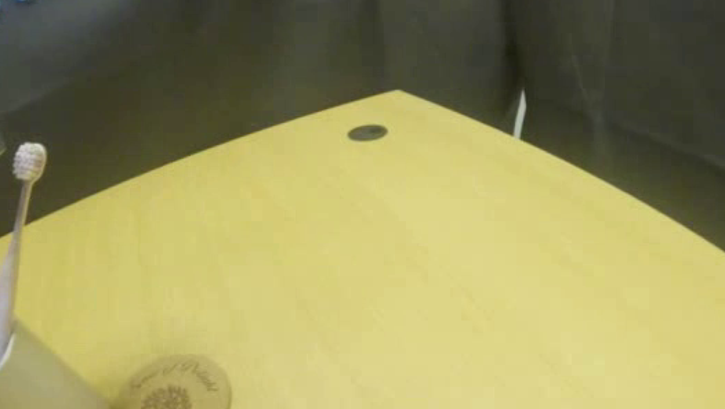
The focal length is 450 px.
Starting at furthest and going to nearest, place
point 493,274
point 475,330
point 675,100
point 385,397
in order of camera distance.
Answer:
point 675,100 > point 493,274 > point 475,330 > point 385,397

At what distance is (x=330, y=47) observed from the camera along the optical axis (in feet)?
2.358

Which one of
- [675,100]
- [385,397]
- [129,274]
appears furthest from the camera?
[675,100]

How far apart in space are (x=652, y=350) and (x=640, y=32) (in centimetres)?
49.1

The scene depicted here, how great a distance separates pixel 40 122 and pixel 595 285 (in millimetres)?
726

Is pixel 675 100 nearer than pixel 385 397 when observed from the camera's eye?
No

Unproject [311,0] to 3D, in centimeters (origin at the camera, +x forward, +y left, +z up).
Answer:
(66.1, 7.4, 38.3)

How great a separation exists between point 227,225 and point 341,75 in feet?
1.364

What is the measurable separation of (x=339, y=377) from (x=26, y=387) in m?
0.198

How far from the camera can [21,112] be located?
0.506 m

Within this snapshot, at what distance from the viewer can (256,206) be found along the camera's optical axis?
0.502 metres

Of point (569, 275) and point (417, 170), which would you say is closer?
point (569, 275)

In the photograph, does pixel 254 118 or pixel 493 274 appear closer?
pixel 493 274

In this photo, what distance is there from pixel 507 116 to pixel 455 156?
0.392 metres

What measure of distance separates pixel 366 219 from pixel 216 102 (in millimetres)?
382

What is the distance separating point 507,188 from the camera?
45.9 cm

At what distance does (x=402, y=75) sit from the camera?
79.4 cm

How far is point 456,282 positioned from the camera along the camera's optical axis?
0.343m

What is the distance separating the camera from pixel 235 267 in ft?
1.325

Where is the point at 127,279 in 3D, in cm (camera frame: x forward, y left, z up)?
(40.9, 24.3, -8.3)

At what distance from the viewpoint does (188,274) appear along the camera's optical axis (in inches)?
15.92

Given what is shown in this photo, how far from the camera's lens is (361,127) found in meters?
0.667

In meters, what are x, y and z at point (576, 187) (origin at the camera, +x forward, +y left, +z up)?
(0.444, -0.232, 0.028)
